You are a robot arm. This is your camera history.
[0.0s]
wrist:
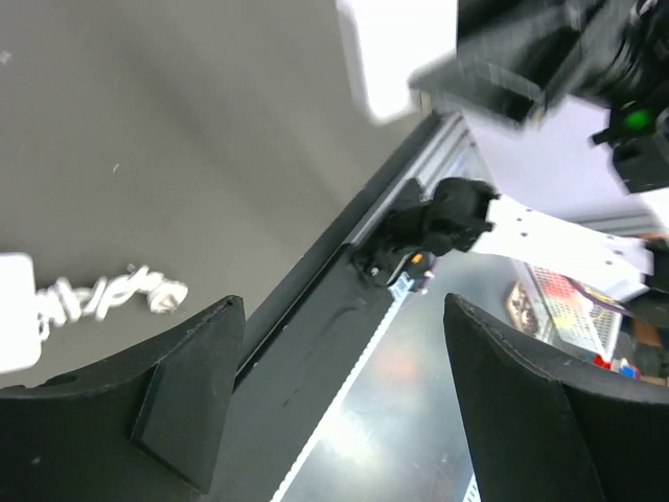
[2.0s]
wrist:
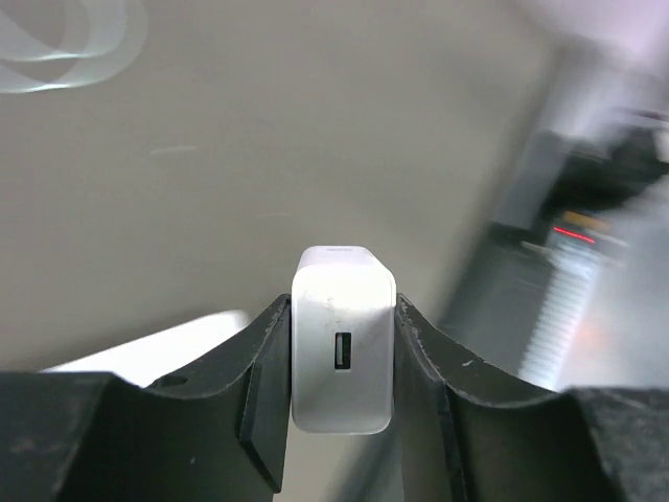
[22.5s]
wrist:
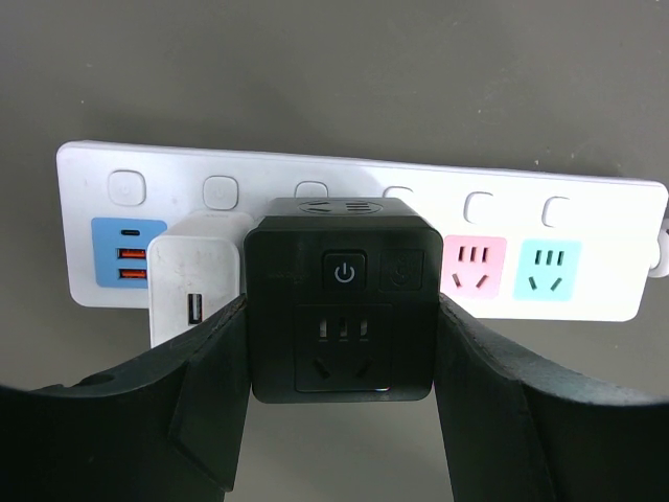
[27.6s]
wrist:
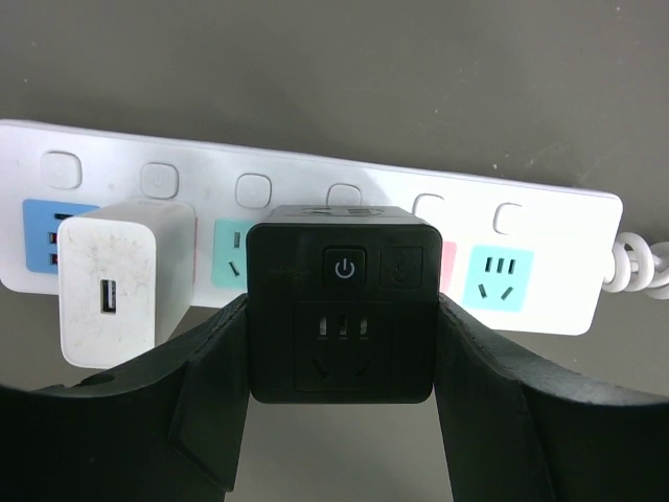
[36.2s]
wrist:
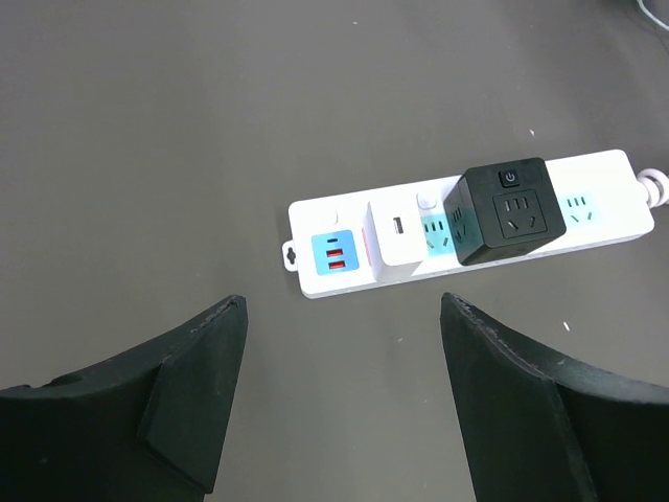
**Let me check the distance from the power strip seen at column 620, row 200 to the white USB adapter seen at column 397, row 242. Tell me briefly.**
Best guess: 0.216 m.

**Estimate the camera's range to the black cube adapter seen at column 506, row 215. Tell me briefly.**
About 0.275 m.

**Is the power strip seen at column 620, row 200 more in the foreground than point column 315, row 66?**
Yes.

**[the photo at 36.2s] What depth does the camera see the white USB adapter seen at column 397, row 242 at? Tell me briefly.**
About 0.273 m from the camera.

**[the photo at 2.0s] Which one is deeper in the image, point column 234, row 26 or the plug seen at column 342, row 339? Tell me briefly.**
Farther: point column 234, row 26

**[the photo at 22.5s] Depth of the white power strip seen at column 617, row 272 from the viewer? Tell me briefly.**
0.219 m from the camera.

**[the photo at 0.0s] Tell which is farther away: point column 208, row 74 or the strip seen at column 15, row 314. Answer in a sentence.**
It's point column 208, row 74.

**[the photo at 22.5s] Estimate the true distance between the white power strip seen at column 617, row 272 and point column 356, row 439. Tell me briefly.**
Straight line: 0.185 m.

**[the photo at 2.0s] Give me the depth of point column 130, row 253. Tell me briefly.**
Looks like 0.343 m.

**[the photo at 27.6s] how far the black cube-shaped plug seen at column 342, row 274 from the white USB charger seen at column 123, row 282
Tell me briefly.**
Close to 0.077 m.

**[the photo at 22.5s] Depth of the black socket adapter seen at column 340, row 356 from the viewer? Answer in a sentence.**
I'd estimate 0.125 m.

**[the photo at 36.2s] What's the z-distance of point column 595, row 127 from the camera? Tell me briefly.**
Roughly 0.398 m.

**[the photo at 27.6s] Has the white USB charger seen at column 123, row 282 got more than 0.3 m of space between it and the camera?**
No.

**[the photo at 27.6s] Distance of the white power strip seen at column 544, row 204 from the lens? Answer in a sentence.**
It's 0.203 m away.

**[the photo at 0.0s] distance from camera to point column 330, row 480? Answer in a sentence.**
I'd say 0.491 m.

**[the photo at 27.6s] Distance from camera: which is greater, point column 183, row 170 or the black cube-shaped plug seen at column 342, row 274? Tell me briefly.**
Probably point column 183, row 170.

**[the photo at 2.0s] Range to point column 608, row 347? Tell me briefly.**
Around 0.524 m.

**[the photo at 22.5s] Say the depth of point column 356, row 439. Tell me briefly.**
Close to 0.266 m.

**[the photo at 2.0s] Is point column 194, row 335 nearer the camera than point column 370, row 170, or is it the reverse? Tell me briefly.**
Should be point column 194, row 335.

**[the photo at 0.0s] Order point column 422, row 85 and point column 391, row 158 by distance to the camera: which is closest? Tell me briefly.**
Point column 422, row 85, it seems.

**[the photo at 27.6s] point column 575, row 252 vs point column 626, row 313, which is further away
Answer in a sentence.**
It's point column 626, row 313.

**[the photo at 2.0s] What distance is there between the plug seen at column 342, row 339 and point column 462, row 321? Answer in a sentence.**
My estimate is 0.362 m.

